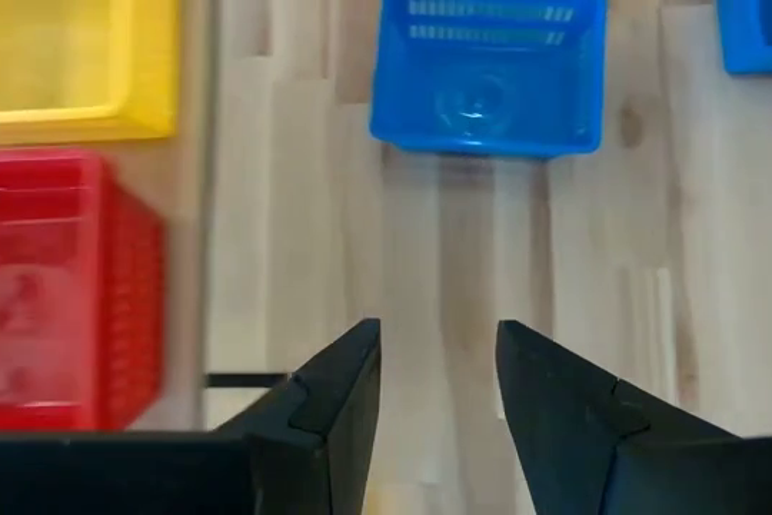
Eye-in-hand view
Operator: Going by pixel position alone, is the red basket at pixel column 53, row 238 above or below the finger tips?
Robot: above
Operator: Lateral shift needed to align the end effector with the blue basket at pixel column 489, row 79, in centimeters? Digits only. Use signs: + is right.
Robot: +5.7
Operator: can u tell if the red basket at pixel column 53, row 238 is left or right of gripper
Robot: left
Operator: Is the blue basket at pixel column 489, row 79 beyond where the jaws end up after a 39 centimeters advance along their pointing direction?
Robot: no
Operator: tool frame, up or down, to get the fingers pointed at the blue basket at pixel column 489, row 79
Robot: up
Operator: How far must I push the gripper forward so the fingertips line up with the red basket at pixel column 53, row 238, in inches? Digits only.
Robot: 4.7
